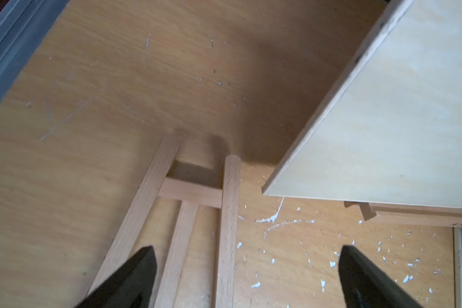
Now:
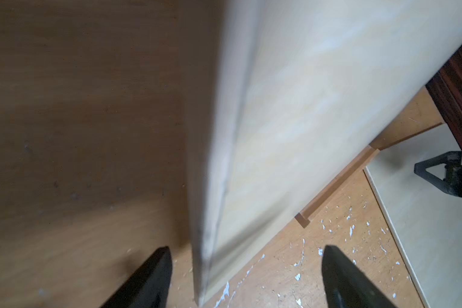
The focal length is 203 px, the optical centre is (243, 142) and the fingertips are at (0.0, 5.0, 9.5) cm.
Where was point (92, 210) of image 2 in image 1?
[222, 98]
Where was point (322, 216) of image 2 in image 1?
[382, 239]
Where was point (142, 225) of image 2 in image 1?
[242, 128]
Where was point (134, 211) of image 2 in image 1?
[244, 117]
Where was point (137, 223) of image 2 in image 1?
[240, 125]
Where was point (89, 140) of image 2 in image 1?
[242, 57]
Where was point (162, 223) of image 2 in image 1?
[256, 137]
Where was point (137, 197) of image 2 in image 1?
[250, 110]
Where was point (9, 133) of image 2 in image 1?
[207, 28]
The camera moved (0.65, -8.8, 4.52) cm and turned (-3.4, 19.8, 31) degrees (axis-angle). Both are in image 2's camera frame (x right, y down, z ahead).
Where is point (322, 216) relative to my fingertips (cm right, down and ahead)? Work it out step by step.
In image 1: (382, 239)
Lens distortion: small
Corrected for the turn = (382, 239) rotated by (3.4, -19.8, -31) degrees = (317, 157)
Disparity in y = 157 − 216 = -59 px
Pixels from centre = 157 − 142 = 15 px
Depth = (focal length × move down − pixels from centre × move ahead) / disparity = (203 × (-8.8) − 15 × 4.52) / (-59) = (-1786.4 − 67.8) / (-59) = -1854.2 / (-59) = 31.4 cm
Right of the camera ≈ 12.3 cm
Down from the camera ≈ 10.8 cm
Offset = (right, down, depth) − fingertips = (12.3, 10.8, 31.4) − (0.0, 5.0, 9.5) = (12.3, 5.8, 21.9) cm
Would the fingertips close on that exact spot? no
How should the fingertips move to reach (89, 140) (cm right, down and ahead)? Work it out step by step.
In image 1: (242, 57)
Lens distortion: small, but non-square pixels can throw off triangulation
Depth ≈ 22.1 cm
Right of the camera = (x − centre x) × depth / focal length = (89 − 243) × 22.1 / 203 = -16.8 cm
Down from the camera = (y − centre y) × depth / focal length = (140 − 142) × 22.1 / 203 = -0.2 cm
Offset = (right, down, depth) − fingertips = (-16.8, -0.2, 22.1) − (0.0, 5.0, 9.5) = (-16.8, -5.2, 12.6) cm
Would the fingertips close on that exact spot? no
